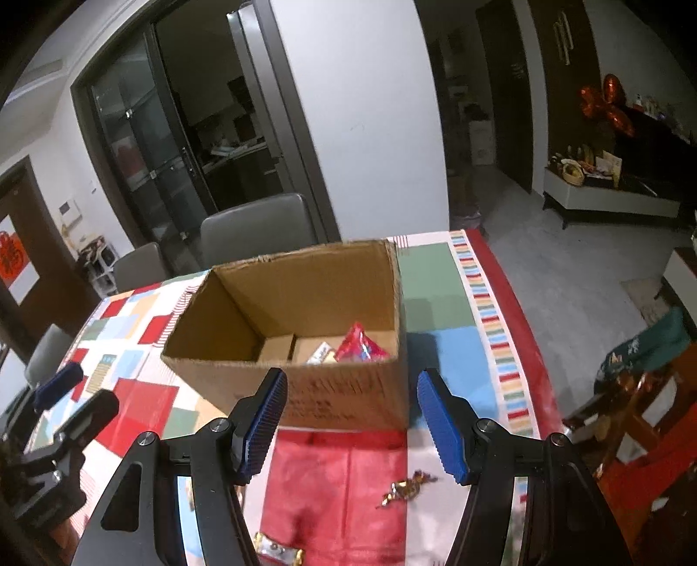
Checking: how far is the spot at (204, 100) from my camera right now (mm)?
2408 mm
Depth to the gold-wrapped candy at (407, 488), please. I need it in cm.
20.9 cm
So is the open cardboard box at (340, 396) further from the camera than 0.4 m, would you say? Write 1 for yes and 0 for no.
0
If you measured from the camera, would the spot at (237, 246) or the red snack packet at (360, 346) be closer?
The red snack packet at (360, 346)
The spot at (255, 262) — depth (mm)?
306 mm
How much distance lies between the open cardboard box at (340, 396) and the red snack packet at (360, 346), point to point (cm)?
9.2 cm
